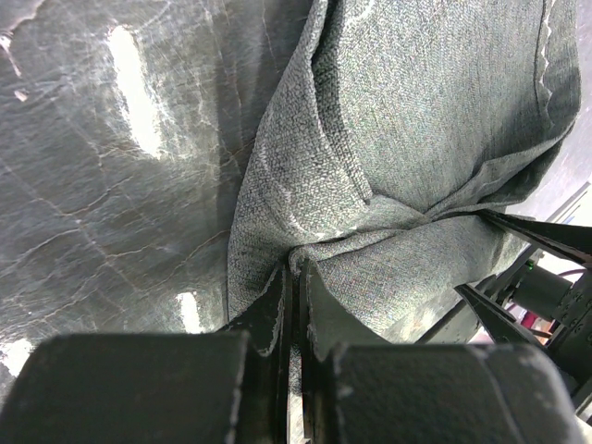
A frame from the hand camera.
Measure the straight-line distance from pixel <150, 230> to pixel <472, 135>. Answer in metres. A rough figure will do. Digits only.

0.19

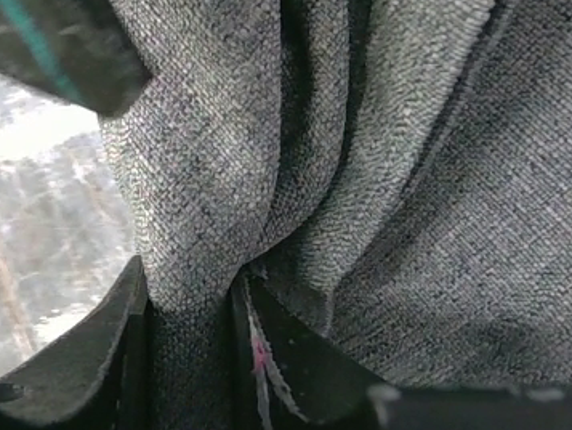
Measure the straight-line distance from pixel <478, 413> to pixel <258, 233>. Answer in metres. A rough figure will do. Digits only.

0.09

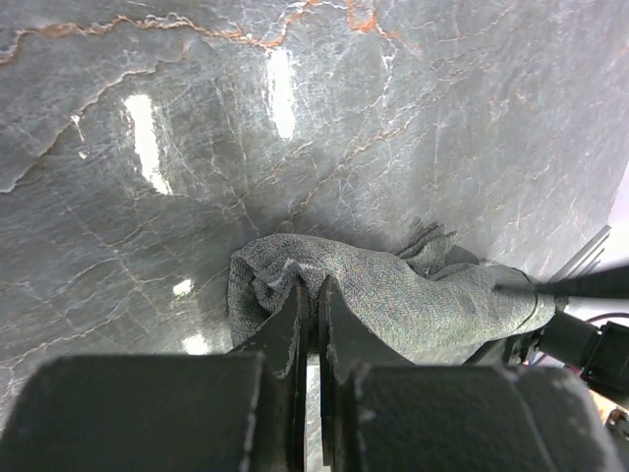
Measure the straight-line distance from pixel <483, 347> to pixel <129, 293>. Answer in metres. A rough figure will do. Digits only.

0.38

